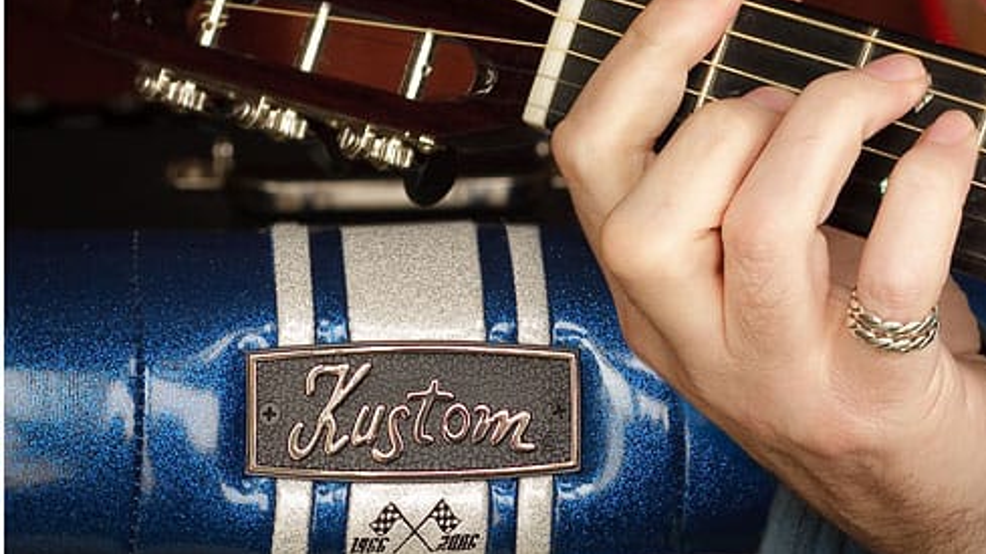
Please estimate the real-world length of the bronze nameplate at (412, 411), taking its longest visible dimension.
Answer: Around 8.6 cm
